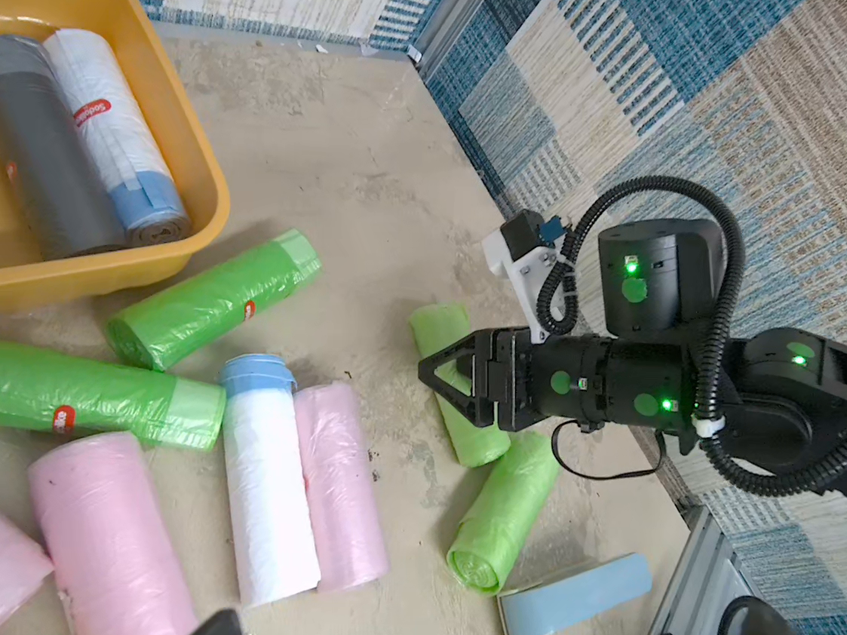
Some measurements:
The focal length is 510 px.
**Sorting the image centre and the grey roll at pixel (x=3, y=65) by x ascending, which comes first, the centre or the object?
1. the object 2. the centre**
1

**If the arm carries something sideways from the grey roll at pixel (x=3, y=65) to the pale green roll at pixel (x=511, y=499), which direction does it move across the picture, right or left?
1. left 2. right**
2

